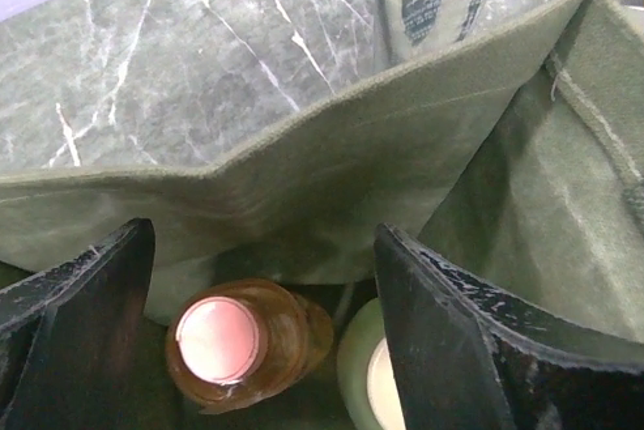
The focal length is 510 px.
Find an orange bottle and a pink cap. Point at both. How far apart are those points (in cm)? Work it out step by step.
Orange bottle: pixel (247, 336), depth ≈ 18.3 cm
Pink cap: pixel (218, 335), depth ≈ 18.3 cm
Offset in the image plane ≈ 1.0 cm
Depth offset = 18.3 - 18.3 = 0.0 cm
Straight-line distance = √(offset in the image plane² + depth offset²) = √(1.0² + 0.0²) = 1.0 cm
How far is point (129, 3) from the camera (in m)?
0.494
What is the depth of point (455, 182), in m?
0.221
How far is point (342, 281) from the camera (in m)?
0.331
